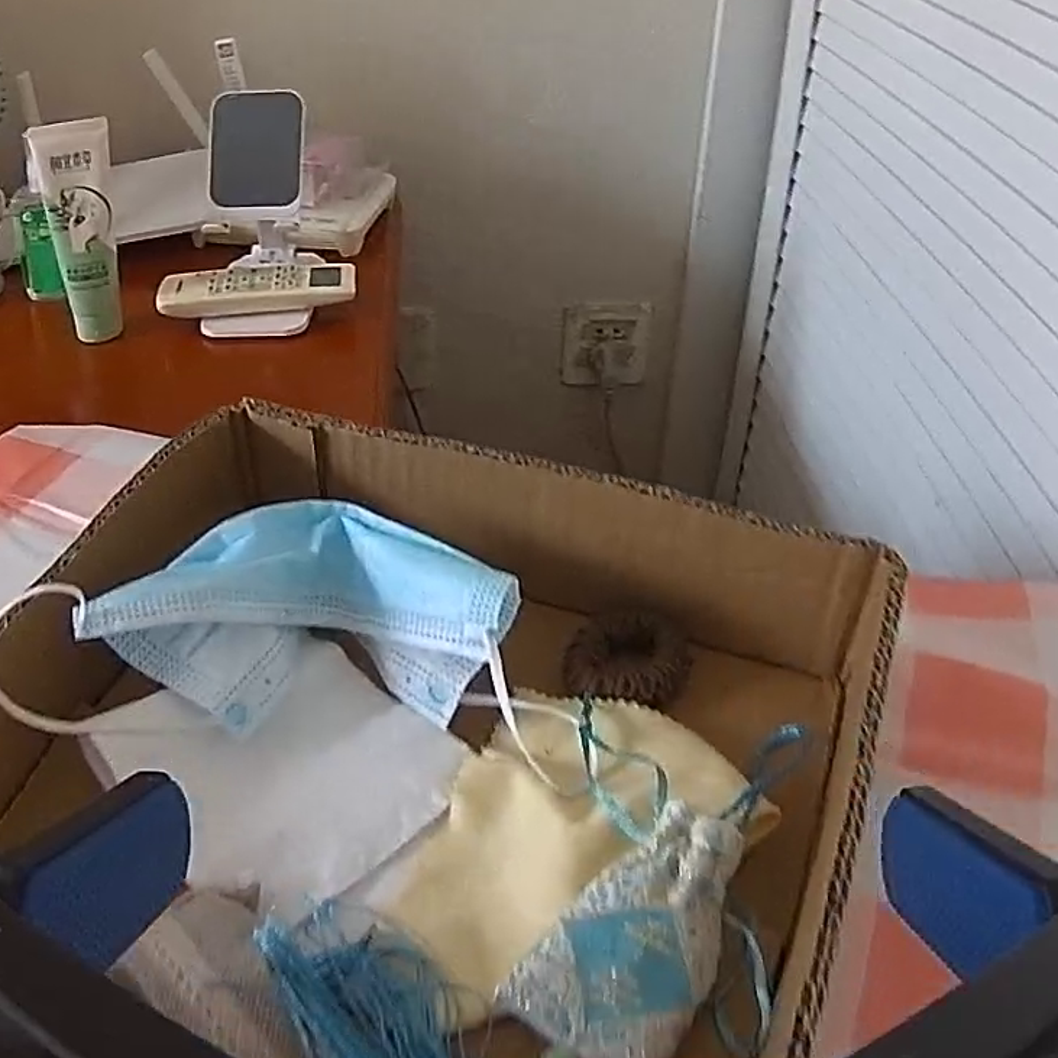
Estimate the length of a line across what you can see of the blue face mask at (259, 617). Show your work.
Real size ≈ 13.7 cm
Endpoints: (72, 624), (518, 608)
Size in the image = √((518 − 72)² + (624 − 608)²) = 446 px
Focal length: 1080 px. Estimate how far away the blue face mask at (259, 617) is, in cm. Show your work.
Depth = focal length × real size ÷ size in the image = 1080 × 13.7 ÷ 446 = 33.2 cm
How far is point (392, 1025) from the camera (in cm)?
25.3
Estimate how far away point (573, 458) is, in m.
1.134
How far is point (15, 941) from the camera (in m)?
0.077
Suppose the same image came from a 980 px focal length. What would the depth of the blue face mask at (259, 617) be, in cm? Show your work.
Depth = focal length × real size ÷ size in the image = 980 × 13.7 ÷ 446 = 30.1 cm
